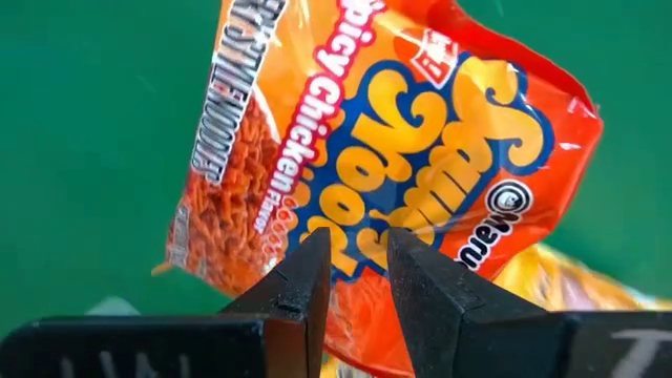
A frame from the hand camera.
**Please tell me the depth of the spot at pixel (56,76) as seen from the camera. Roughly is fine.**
roughly 17 centimeters

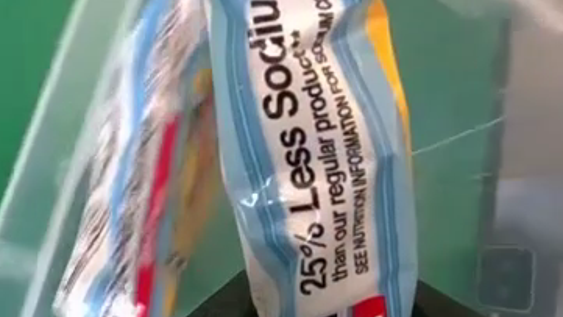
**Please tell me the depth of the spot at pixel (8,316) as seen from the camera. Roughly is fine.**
roughly 22 centimeters

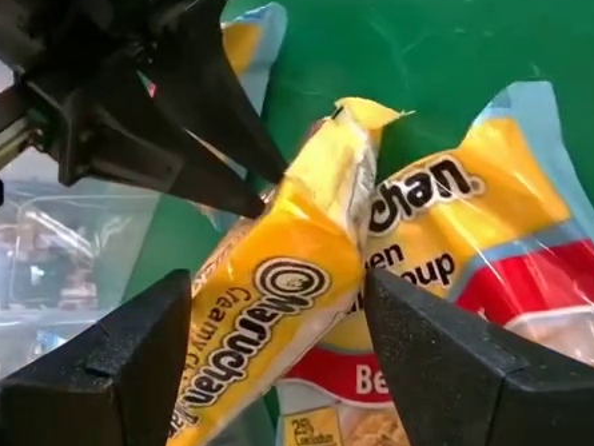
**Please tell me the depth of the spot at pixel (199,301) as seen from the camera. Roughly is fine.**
roughly 12 centimeters

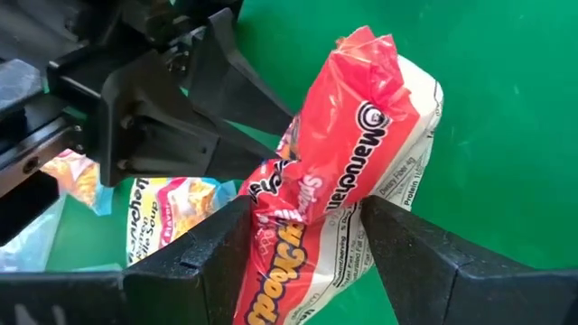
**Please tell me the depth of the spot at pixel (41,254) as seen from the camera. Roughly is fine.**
roughly 45 centimeters

